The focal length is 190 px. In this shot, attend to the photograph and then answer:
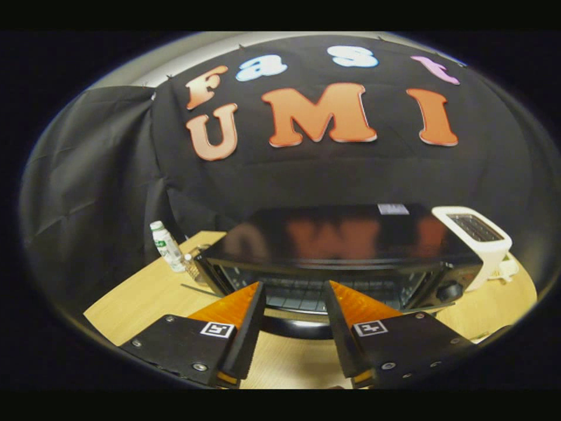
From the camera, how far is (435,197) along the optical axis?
53.0 centimetres

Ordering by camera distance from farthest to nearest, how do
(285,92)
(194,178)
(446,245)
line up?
(194,178)
(285,92)
(446,245)

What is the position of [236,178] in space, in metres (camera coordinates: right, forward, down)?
(-0.190, 0.795, -0.156)

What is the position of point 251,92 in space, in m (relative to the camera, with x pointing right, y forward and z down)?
(-0.125, 0.616, -0.539)

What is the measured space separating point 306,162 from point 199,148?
0.513m

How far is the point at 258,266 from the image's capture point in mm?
211

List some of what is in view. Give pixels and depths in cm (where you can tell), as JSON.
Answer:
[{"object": "dark curved handle", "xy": [296, 326]}, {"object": "white slot toaster", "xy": [477, 237]}, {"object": "wooden tabletop", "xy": [150, 292], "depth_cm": 41.5}, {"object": "toaster oven", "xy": [337, 245], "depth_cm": 22.7}, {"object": "round knob", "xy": [449, 290], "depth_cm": 12.6}, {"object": "small white plastic bottle", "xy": [166, 245], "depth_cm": 49.3}]

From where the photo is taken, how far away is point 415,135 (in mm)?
484

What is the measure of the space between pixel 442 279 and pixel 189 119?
3.466 ft

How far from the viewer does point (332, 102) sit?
542 millimetres

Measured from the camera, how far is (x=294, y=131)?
0.632 metres

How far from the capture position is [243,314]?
3.87 inches

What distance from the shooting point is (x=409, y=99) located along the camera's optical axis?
43.5cm

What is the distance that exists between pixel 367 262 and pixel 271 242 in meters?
0.134

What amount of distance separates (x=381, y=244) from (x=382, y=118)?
54.7 cm

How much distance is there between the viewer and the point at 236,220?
2.930ft

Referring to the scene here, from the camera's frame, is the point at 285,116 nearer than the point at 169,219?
Yes
